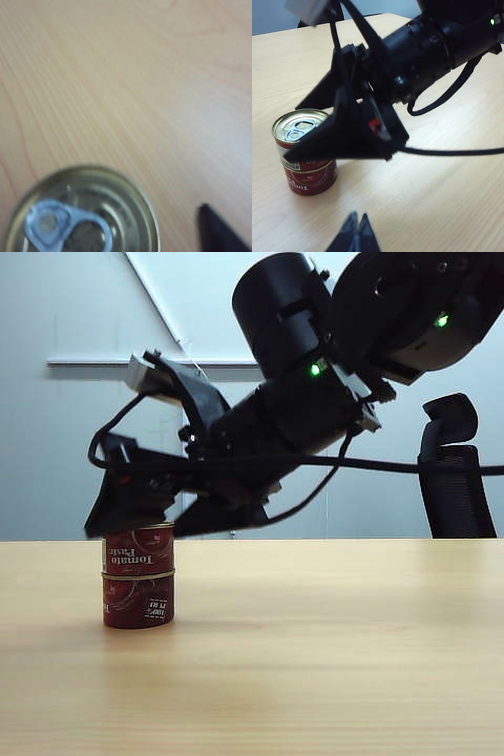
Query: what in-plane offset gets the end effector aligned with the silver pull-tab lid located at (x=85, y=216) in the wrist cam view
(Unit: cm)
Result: left by 1 cm and down by 3 cm
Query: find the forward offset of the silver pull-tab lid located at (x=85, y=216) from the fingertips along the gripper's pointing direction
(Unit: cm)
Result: around 2 cm
